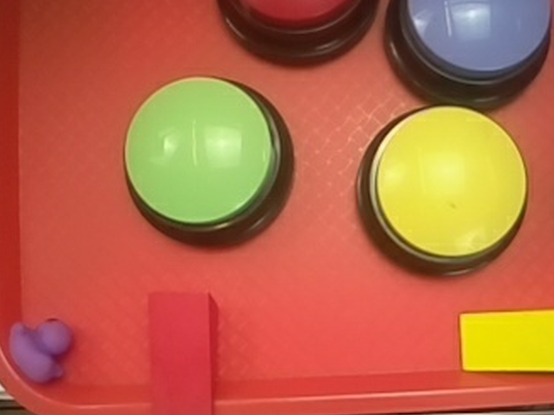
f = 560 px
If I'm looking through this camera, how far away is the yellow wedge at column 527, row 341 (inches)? 11.0 in
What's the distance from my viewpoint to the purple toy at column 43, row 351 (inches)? 11.2 in
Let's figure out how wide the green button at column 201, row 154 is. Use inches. 2.9 in
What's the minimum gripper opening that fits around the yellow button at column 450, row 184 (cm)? 7.5 cm
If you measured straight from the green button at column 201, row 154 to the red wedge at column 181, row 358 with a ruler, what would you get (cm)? 10.0 cm
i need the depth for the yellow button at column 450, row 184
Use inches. 10.4 in
